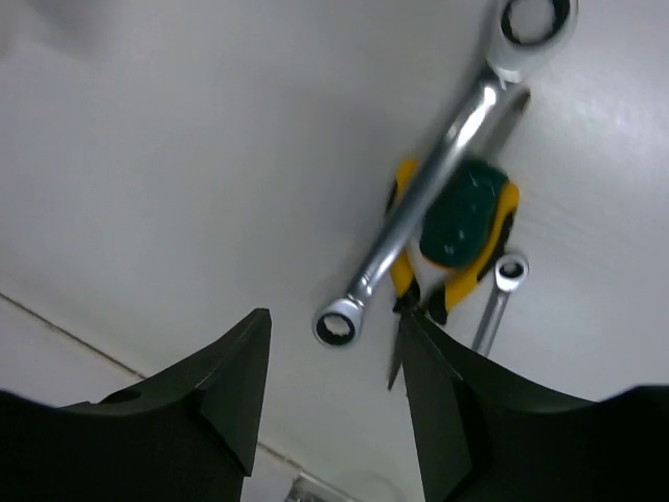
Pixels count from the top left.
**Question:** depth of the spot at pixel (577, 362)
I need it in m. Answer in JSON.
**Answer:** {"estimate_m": 0.250}

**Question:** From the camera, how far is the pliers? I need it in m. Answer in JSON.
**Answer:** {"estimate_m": 0.218}

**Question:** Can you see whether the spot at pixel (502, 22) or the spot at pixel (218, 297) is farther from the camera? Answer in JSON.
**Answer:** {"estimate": "spot at pixel (218, 297)"}

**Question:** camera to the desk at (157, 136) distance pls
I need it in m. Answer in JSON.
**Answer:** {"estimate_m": 0.273}

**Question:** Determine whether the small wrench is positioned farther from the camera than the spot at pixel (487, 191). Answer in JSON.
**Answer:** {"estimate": true}

